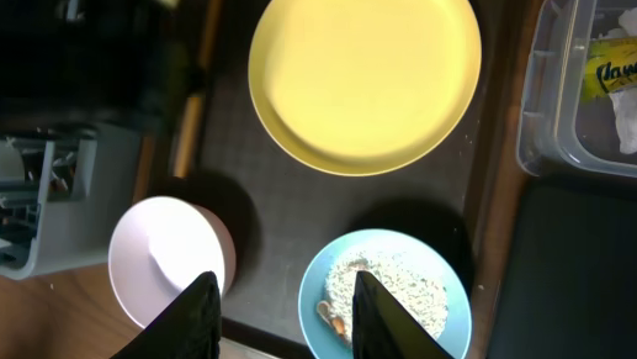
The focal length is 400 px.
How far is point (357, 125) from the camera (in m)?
0.336
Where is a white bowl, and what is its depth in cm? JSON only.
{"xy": [173, 257], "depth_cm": 39.0}
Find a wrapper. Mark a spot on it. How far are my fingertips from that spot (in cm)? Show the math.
Where the fingertips would meet: pixel (280, 307), depth ≈ 9.5 cm
Wrapper: pixel (636, 63), depth ≈ 24.4 cm
Forward = object depth - fingertip depth = 24.4 - 9.5 = 14.9 cm
Right of the fingertips ≈ 21.9 cm
Down from the fingertips ≈ -9.4 cm
Total distance = √(forward² + right² + down²) = √(14.9² + 21.9² + (-9.4)²) = 28.1 cm
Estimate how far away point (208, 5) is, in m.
0.389
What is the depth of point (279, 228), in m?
0.358
